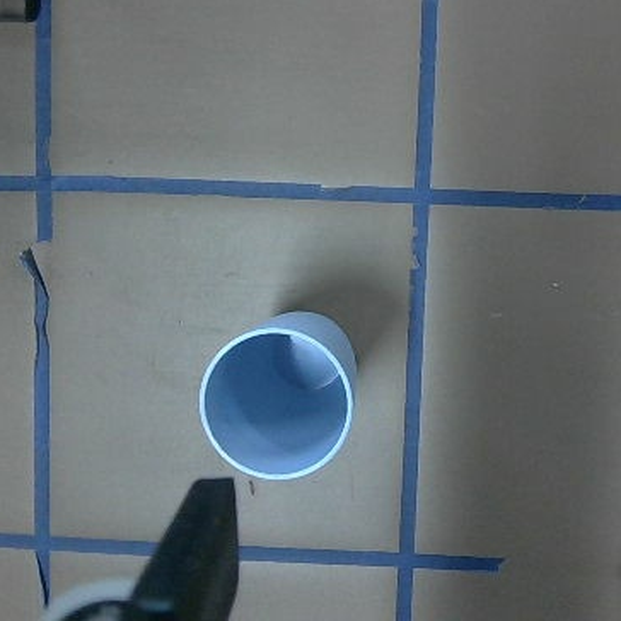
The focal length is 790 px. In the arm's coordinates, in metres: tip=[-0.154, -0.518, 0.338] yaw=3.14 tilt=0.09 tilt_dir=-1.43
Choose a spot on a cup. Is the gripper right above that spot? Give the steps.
Cup: pixel (275, 400)
Where the gripper would land: (442, 289)
Error right in the picture ≈ -0.104 m
Error up in the picture ≈ -0.063 m
Picture right, in the arm's axes = (cos(yaw), sin(yaw)) = (cos(3.14), sin(3.14)) = (-1.000, 0.002)
Picture up, in the arm's axes = (-sin(yaw), cos(yaw)) = (-0.002, -1.000)
Move = error right · picture right + error up · picture up = -0.104 · (-1.000, 0.002) + (-0.063) · (-0.002, -1.000) = (0.104, 0.063) m
Goal = tip + move = (-0.154, -0.518) + (0.104, 0.063) = (-0.050, -0.455) m
Length of the move = √(0.104² + 0.063²) = 0.122 m
Lined up (within 0.02 m)? 0.122 ≥ 0.02, so no
